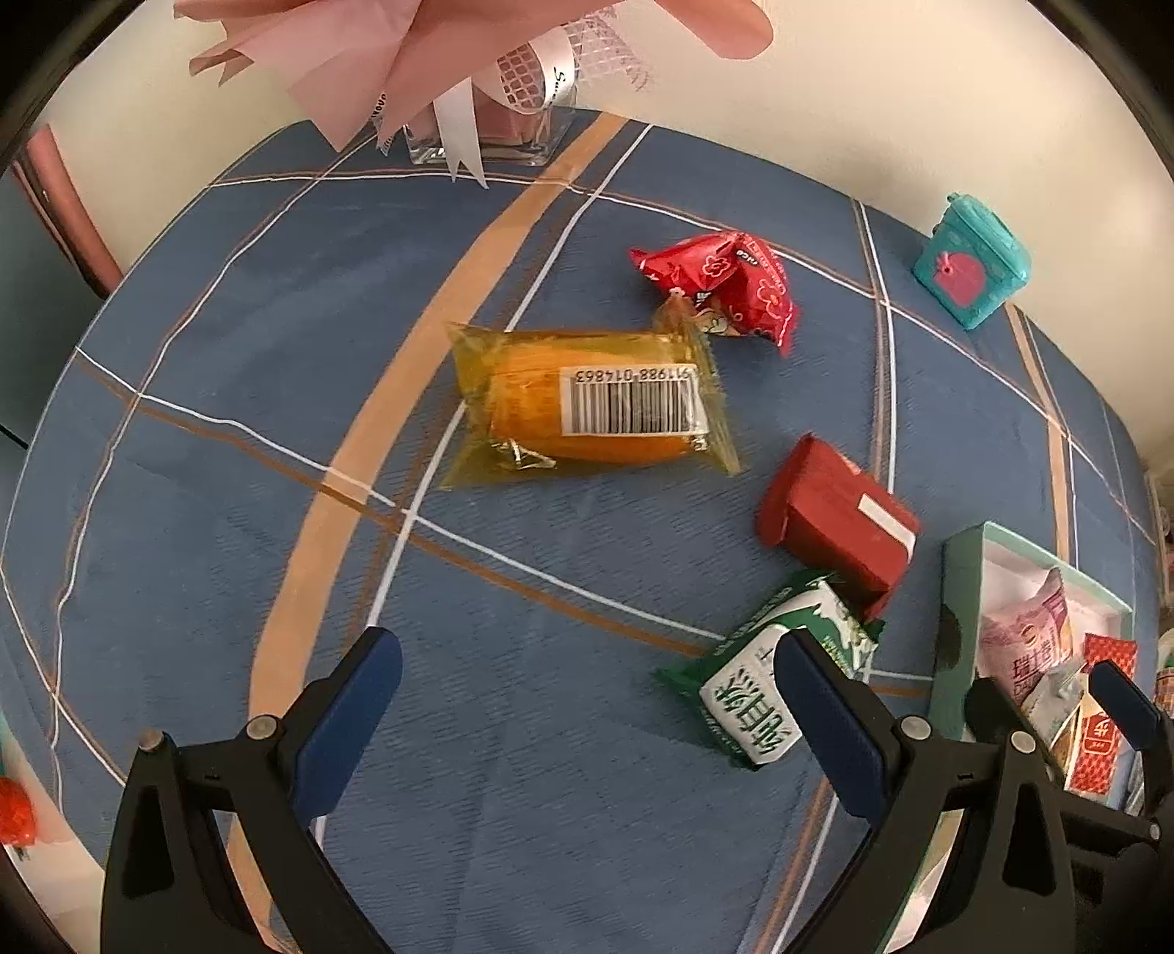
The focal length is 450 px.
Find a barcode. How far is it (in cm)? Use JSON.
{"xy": [595, 401], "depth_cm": 14.2}
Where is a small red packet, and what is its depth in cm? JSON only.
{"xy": [723, 283], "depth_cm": 17.3}
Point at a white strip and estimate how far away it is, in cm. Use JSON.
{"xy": [887, 524], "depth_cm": 15.4}
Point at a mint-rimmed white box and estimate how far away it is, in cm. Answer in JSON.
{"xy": [958, 588], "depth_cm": 15.7}
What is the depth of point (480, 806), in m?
0.132
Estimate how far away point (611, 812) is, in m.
0.135
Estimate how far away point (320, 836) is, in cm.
11.8
